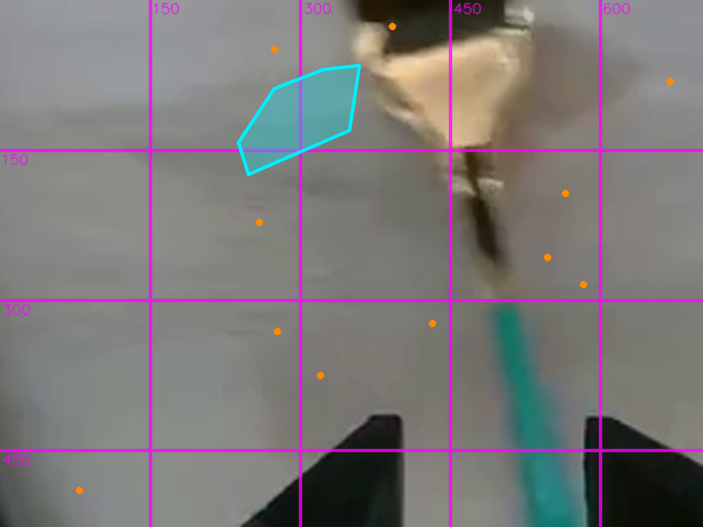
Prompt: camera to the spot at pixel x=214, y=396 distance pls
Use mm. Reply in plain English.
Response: Roughly 162 millimetres.

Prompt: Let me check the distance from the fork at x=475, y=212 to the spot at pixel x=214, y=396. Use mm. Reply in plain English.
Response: 64 millimetres or so.

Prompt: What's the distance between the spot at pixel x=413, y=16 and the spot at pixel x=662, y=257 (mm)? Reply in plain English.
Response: roughly 61 millimetres

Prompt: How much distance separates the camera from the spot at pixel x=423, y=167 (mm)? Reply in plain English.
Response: Looks like 141 millimetres.

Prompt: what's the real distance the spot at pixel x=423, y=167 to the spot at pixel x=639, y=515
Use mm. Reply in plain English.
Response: Looks like 76 millimetres.

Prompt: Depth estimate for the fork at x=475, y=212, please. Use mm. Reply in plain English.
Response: Close to 143 millimetres.

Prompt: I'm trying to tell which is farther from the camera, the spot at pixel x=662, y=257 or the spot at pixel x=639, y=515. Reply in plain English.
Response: the spot at pixel x=662, y=257

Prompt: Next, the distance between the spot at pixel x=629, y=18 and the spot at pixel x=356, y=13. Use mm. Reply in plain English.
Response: Close to 44 millimetres.

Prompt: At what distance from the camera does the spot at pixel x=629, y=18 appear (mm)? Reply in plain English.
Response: Around 128 millimetres.

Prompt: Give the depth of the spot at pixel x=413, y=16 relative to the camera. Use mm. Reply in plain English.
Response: Estimated at 127 millimetres.

